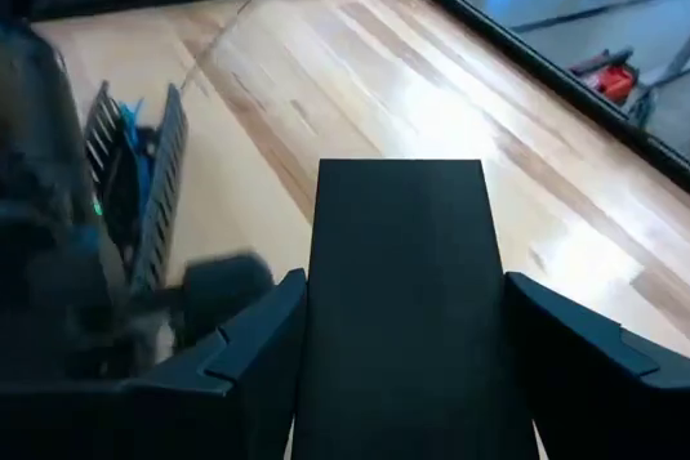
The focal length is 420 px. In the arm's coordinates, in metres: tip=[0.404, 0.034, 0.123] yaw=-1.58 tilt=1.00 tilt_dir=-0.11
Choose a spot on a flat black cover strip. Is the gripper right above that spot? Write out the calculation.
Flat black cover strip: pixel (401, 293)
Where the gripper would land: (422, 297)
Error right in the image ~ -0.009 m
Error up in the image ~ -0.006 m
Image right, in the arm's axes = (cos(yaw), sin(yaw)) = (cos(-1.58), sin(-1.58)) = (-0.009, -1.000)
Image up, in the arm's axes = (-sin(yaw), cos(yaw)) = (1.000, -0.009)
Move = error right * image right + error up * image up = -0.009 * (-0.009, -1.000) + (-0.006) * (1.000, -0.009) = (-0.006, 0.009) m
New position = tip + move = (0.404, 0.034) + (-0.006, 0.009) = (0.398, 0.043) m
Distance to move = sqrt((-0.006)**2 + 0.009**2) = 0.011 m
Lined up (within 0.02 m)? 0.011 < 0.02, so yes
